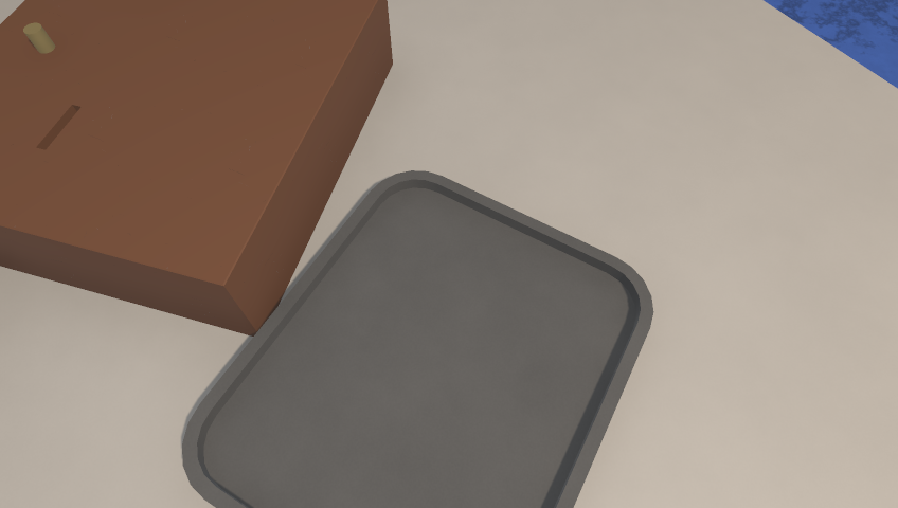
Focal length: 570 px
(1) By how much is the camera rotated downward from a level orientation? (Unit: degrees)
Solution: around 60°
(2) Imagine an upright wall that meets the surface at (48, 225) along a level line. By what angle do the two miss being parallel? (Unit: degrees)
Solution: around 90°
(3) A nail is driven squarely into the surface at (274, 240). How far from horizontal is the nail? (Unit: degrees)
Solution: around 0°
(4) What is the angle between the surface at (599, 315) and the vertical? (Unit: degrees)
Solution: around 90°
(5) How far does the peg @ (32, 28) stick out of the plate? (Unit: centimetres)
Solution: around 1 cm
